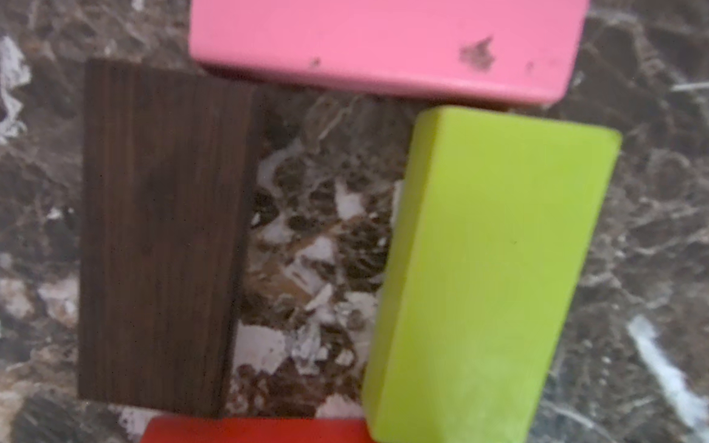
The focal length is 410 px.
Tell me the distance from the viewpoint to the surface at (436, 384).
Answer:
8.0 cm
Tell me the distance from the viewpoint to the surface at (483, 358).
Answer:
8.0 cm
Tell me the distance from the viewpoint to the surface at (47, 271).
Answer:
7.8 cm
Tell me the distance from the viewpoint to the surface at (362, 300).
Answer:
9.0 cm
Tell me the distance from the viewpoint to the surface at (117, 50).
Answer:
7.4 cm
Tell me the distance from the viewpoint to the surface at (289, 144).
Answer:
8.2 cm
